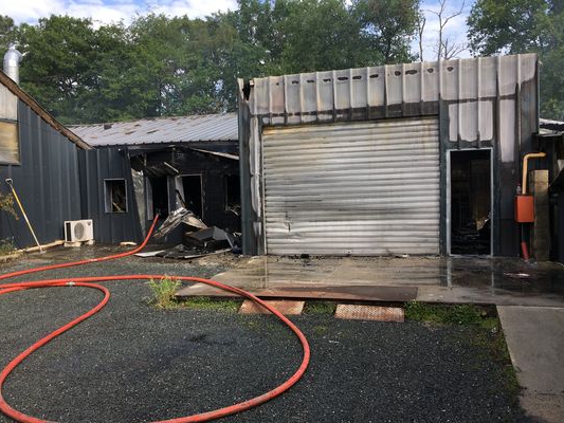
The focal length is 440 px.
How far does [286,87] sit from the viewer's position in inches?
334

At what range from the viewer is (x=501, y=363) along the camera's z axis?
10.8 ft

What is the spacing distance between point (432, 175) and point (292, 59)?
23.4m

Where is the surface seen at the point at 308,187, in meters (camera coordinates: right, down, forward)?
(0.51, -0.45, 8.48)

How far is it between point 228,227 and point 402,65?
585 cm

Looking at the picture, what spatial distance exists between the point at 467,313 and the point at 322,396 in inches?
84.3

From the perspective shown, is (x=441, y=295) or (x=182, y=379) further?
(x=441, y=295)

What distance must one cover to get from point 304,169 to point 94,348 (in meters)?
5.47

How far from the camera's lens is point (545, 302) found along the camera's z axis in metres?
4.41

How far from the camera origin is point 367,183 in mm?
8174

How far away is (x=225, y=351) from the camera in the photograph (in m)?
3.70

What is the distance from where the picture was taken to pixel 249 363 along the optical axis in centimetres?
344

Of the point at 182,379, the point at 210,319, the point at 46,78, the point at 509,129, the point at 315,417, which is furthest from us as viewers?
the point at 46,78

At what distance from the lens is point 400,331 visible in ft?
13.3

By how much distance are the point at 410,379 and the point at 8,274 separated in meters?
6.82

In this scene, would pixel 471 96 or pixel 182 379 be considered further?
pixel 471 96

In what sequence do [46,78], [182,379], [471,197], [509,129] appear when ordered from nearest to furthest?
[182,379] < [509,129] < [471,197] < [46,78]

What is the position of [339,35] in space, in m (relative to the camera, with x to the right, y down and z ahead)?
(3.56, -10.98, 27.69)

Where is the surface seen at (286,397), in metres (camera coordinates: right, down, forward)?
(0.03, 1.21, 2.88)

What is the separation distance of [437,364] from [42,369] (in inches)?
119

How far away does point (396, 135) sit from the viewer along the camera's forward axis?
8.02 meters

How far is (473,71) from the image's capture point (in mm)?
7508

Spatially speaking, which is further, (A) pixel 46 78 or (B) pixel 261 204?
(A) pixel 46 78
